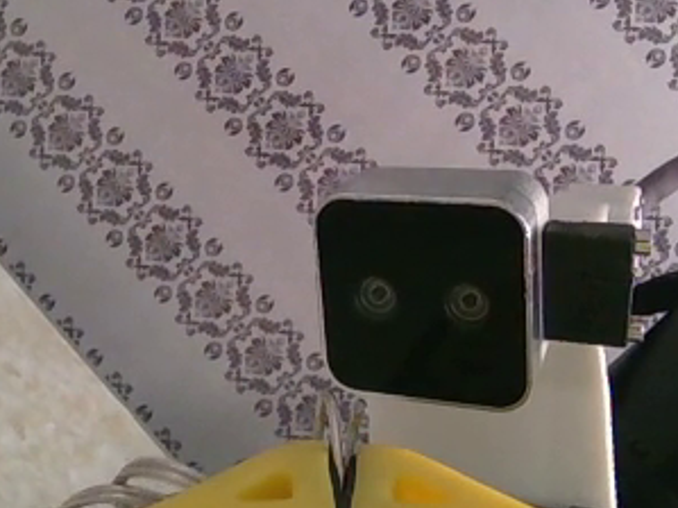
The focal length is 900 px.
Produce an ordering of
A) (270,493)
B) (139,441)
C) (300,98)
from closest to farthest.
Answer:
(270,493)
(139,441)
(300,98)

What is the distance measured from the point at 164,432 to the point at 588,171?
1.281ft

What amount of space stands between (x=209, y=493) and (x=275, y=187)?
0.622 metres

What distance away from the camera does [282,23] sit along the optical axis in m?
0.681

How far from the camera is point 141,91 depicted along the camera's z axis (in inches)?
27.61

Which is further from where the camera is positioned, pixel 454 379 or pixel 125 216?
pixel 125 216

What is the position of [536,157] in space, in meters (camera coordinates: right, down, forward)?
(0.149, -0.073, 0.671)

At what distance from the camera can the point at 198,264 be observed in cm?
71.3

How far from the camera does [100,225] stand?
718mm

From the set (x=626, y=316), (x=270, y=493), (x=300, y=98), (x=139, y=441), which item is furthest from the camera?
(x=300, y=98)

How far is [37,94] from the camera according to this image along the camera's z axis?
712mm

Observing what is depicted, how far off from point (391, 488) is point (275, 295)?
2.057 feet

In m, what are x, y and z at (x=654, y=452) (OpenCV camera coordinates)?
(0.079, 0.050, 0.230)

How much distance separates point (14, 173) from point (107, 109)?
9.4 centimetres

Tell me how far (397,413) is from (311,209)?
515 millimetres

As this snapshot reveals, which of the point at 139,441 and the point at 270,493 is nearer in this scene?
the point at 270,493

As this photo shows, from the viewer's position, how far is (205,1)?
68.6 centimetres

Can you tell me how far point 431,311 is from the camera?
17.0 cm

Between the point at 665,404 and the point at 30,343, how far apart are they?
464mm

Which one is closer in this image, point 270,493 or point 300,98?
point 270,493

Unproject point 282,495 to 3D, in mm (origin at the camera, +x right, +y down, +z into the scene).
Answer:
(-5, 22, 84)

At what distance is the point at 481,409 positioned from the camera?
0.173 metres

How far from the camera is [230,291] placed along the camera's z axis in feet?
2.337
